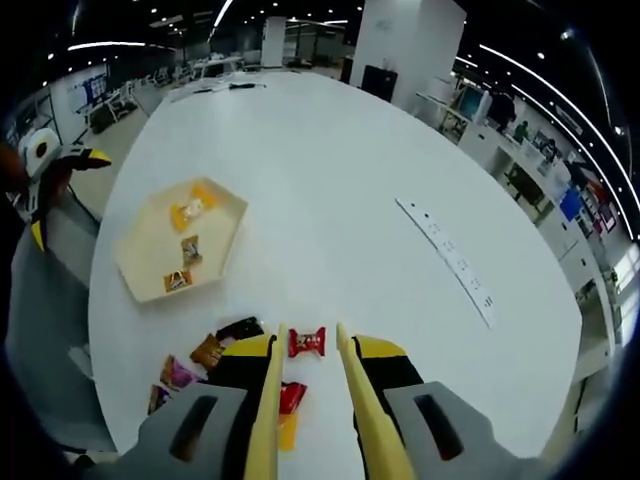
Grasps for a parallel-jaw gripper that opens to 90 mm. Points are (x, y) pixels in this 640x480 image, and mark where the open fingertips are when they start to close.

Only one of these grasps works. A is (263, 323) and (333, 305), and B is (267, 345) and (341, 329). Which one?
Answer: B

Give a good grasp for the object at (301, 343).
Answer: [[304, 322], [307, 364]]

